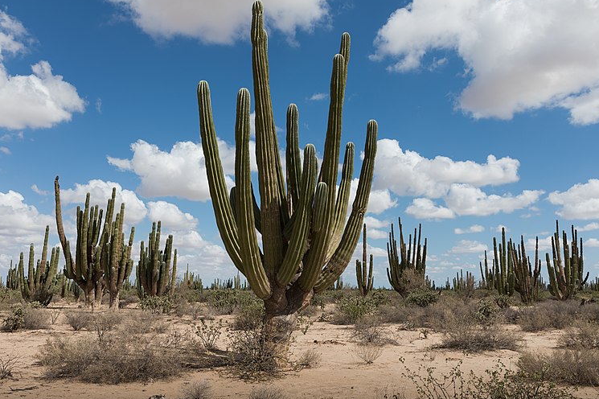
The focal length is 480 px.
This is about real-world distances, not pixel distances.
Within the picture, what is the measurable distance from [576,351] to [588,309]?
9630mm

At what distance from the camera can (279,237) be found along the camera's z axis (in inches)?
338

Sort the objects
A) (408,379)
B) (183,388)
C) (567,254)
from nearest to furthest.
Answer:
(183,388)
(408,379)
(567,254)

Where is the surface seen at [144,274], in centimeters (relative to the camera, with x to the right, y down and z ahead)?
(-650, 315, 2013)

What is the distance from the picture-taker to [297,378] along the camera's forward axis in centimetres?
791

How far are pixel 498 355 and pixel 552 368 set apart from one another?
274 centimetres

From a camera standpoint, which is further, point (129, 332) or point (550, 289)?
point (550, 289)

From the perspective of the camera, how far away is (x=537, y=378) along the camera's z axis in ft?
18.0

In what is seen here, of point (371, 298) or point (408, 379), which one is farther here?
point (371, 298)

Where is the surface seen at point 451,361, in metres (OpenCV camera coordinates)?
(3.00, 3.20, 9.52)

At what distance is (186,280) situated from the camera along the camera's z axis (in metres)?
35.8

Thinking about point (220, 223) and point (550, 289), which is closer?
point (220, 223)

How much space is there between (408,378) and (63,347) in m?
6.06

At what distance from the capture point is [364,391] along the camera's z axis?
714cm

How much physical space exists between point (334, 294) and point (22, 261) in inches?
689

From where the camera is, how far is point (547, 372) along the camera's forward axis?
612 cm

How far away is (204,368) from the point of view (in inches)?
339

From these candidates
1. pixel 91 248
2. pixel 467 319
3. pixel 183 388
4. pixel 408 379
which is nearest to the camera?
pixel 183 388

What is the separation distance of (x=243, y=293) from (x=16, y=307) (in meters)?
12.7

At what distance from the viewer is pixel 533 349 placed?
36.1 ft

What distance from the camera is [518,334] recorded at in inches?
534

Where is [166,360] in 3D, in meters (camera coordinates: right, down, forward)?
(-2.20, 2.67, 7.96)

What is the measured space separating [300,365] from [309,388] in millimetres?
1433
